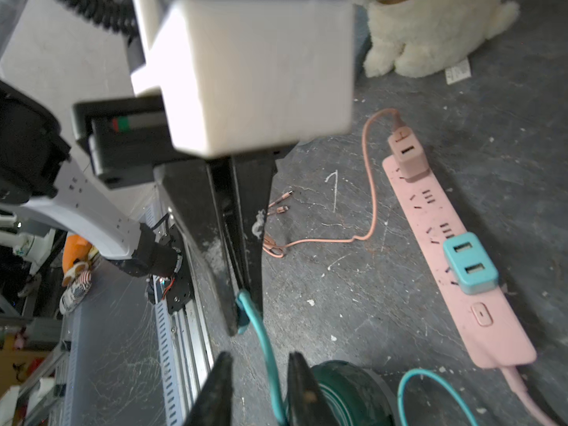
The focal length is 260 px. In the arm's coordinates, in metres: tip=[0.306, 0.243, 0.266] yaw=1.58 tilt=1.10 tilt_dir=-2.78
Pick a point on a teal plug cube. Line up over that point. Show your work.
Teal plug cube: at (469, 263)
Spot straight below the gripper: (398, 373)
Offset right in the picture ≈ 0.086 m
Offset up in the picture ≈ 0.074 m
Picture right, in the arm's axes = (cos(yaw), sin(yaw)) = (cos(1.58), sin(1.58)) = (-0.009, 1.000)
Picture up, in the arm's axes = (-sin(yaw), cos(yaw)) = (-1.000, -0.009)
Move = offset right · picture right + offset up · picture up = 0.086 · (-0.009, 1.000) + 0.074 · (-1.000, -0.009) = (-0.075, 0.085) m
Goal = tip + move = (0.306, 0.243) + (-0.075, 0.085) = (0.231, 0.328) m
Distance to move = √((-0.075)² + 0.085²) = 0.113 m
Lined up before moving (within 0.02 m)? 0.113 ≥ 0.02, so no
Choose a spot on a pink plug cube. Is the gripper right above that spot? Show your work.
Pink plug cube: at (407, 153)
Spot straight below the gripper: (398, 373)
Offset right in the picture ≈ 0.068 m
Offset up in the picture ≈ 0.195 m
Picture right, in the arm's axes = (cos(yaw), sin(yaw)) = (cos(1.58), sin(1.58)) = (-0.009, 1.000)
Picture up, in the arm's axes = (-sin(yaw), cos(yaw)) = (-1.000, -0.009)
Move = offset right · picture right + offset up · picture up = 0.068 · (-0.009, 1.000) + 0.195 · (-1.000, -0.009) = (-0.196, 0.066) m
Goal = tip + move = (0.306, 0.243) + (-0.196, 0.066) = (0.110, 0.309) m
Distance to move = √((-0.196)² + 0.066²) = 0.207 m
Lined up (within 0.02 m)? 0.207 ≥ 0.02, so no
